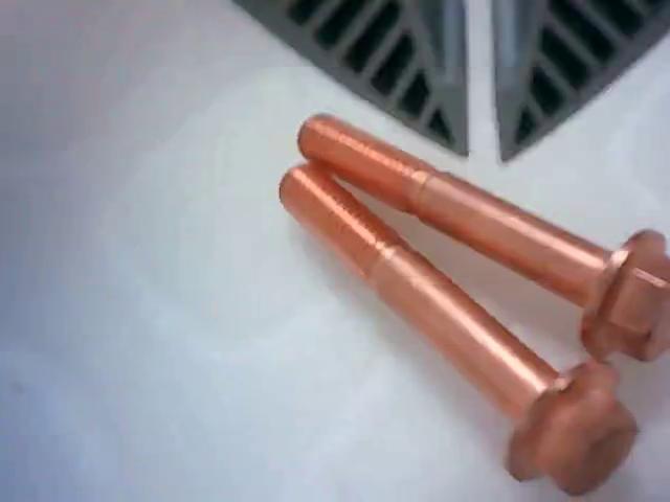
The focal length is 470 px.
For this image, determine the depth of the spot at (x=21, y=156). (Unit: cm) About 15.7 centimeters.
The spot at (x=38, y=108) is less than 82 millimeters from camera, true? No.
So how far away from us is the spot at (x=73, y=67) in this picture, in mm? About 147 millimeters.
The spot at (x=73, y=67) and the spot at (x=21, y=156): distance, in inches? About 1.4 inches.
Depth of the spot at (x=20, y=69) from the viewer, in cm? About 14.6 centimeters.
